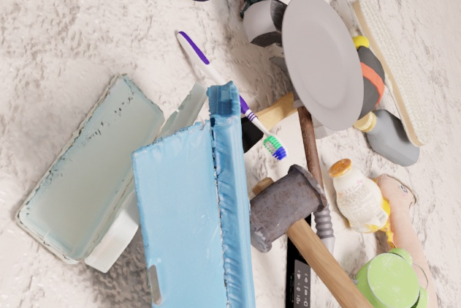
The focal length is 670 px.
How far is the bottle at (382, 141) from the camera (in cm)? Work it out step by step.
Endpoints: (369, 112), (410, 165)
Real size ≈ 11.0 cm
Size in pixels = √((410 - 369)² + (165 - 112)²) = 67 px
Depth = focal length · real size / size in pixels = 670 · 11.0 / 67 = 110.0 cm
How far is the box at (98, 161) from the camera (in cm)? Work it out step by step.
Endpoints: (197, 83), (66, 263)
Real size ≈ 19.7 cm
Size in pixels = √((197 - 66)² + (263 - 83)²) = 223 px
Depth = focal length · real size / size in pixels = 670 · 19.7 / 223 = 59.2 cm
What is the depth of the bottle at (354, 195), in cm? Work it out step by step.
Endpoints: (338, 160), (376, 231)
Real size ≈ 11.3 cm
Size in pixels = √((376 - 338)² + (231 - 160)²) = 81 px
Depth = focal length · real size / size in pixels = 670 · 11.3 / 81 = 93.5 cm
